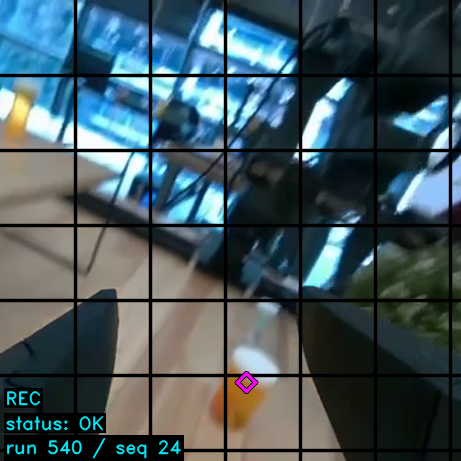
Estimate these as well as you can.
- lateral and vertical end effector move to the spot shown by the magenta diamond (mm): 58 right and 196 down
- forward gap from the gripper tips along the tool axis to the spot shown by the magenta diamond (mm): 208
